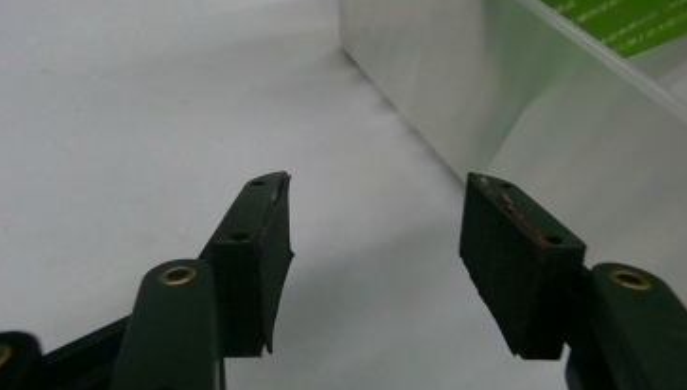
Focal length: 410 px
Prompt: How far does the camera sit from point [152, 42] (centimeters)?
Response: 23.4 cm.

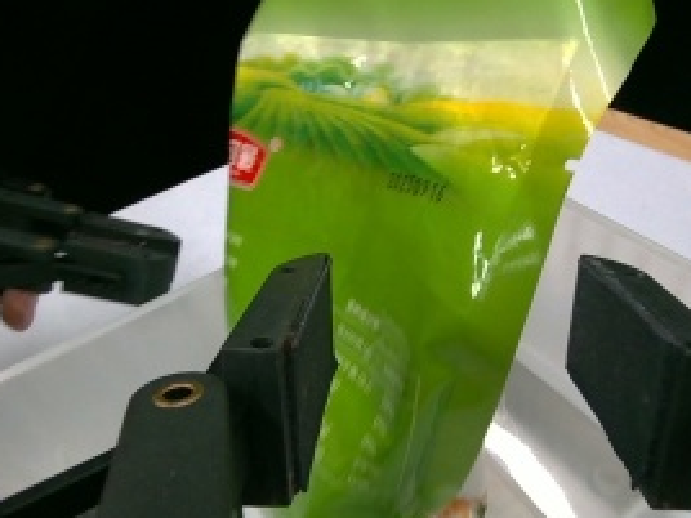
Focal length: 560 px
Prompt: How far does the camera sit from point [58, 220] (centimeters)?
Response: 26.1 cm.

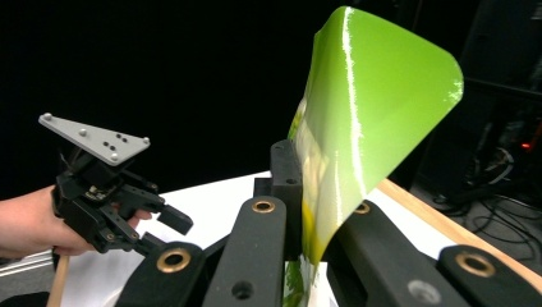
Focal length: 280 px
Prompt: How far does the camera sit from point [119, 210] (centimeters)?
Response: 32.7 cm.

